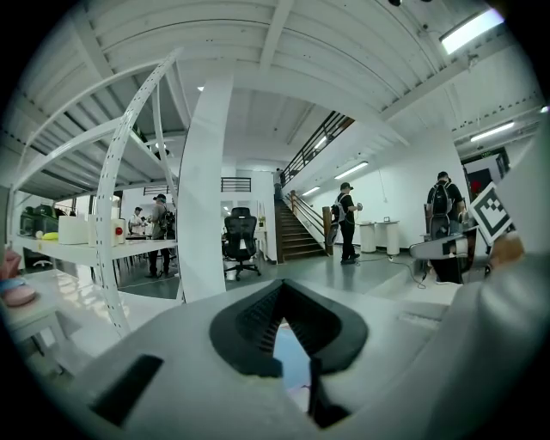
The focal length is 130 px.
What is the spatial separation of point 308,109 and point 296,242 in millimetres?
5166

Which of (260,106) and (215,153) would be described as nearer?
(215,153)

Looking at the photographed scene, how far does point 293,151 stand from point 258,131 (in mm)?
2347

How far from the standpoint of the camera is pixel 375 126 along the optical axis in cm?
157.6

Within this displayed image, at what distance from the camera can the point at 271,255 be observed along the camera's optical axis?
2850mm

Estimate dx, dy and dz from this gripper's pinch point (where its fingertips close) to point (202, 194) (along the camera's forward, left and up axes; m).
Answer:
(0.570, 0.448, 0.179)

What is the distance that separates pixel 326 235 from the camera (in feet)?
10.419

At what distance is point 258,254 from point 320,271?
1967 mm

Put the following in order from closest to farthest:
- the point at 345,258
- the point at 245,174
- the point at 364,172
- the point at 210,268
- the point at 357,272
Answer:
the point at 210,268
the point at 357,272
the point at 345,258
the point at 364,172
the point at 245,174

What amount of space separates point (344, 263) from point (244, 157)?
6517mm

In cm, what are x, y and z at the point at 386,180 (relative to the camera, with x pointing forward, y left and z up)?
(267.0, -272.8, 92.2)

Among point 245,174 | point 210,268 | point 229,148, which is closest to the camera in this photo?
point 210,268

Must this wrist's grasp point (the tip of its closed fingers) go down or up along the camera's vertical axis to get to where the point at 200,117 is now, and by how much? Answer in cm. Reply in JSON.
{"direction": "up", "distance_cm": 75.1}

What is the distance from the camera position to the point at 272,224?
2.876 m

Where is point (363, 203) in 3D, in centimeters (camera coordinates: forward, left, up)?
(341.2, -251.1, 38.5)

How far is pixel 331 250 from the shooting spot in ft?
10.215

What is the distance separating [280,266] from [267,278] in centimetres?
58.7

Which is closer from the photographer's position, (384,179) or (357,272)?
(357,272)

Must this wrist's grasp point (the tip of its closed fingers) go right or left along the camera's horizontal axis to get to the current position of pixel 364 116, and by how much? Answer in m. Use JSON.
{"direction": "right", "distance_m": 1.272}

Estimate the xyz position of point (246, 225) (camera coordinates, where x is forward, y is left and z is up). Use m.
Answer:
(2.054, 0.524, -0.150)

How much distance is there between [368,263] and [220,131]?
116.50 inches

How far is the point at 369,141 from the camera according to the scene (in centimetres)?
215.5

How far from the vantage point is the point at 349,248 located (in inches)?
93.53

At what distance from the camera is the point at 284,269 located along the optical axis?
2369 mm

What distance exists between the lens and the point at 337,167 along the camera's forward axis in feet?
11.838

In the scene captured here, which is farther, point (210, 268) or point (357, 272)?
point (357, 272)

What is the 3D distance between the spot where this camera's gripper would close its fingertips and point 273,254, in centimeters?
280.6
